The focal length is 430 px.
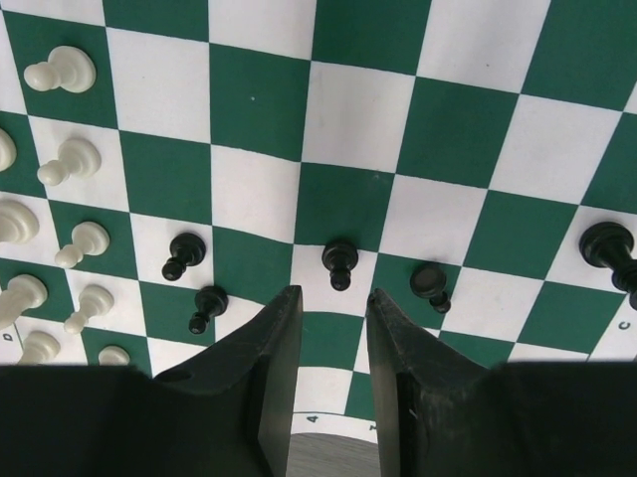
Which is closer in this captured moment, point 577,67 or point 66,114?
point 577,67

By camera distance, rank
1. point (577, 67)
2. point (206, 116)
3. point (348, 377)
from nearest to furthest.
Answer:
point (577, 67)
point (206, 116)
point (348, 377)

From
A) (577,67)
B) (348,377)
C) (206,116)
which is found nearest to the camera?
(577,67)

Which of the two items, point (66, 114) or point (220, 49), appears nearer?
point (220, 49)

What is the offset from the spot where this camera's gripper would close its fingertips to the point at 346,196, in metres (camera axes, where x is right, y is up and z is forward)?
(0.007, 0.037, 0.026)

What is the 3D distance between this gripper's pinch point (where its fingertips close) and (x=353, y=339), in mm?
72

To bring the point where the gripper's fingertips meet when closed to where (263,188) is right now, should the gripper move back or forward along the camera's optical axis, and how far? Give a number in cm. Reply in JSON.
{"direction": "forward", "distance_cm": 2.9}

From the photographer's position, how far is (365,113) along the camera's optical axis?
0.157m

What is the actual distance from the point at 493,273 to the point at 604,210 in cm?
5.0

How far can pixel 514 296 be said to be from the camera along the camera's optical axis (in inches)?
7.42

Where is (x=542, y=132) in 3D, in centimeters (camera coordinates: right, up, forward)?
(8.2, 3.9, 15.2)

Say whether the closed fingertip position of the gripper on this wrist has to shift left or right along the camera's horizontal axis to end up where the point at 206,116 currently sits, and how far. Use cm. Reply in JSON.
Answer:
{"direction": "left", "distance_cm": 4.7}

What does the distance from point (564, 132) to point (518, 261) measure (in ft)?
0.185

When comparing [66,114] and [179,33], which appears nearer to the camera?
[179,33]

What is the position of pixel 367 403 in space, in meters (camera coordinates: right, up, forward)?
(0.027, -0.092, 0.235)

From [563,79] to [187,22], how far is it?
0.428ft

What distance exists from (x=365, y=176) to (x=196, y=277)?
9.5 centimetres

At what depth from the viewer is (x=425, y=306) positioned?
0.648 ft

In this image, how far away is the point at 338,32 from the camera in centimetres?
14.5

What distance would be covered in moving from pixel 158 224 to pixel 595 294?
196mm

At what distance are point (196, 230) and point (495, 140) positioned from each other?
0.422 ft

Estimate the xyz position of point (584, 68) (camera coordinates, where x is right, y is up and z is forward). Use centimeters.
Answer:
(9.0, 5.8, 14.0)

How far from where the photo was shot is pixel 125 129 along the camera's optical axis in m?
0.174

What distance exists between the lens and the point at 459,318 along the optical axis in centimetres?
19.8

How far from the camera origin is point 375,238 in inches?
7.22

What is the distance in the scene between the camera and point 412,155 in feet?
0.534

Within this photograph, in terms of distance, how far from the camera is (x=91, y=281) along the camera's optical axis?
216 millimetres
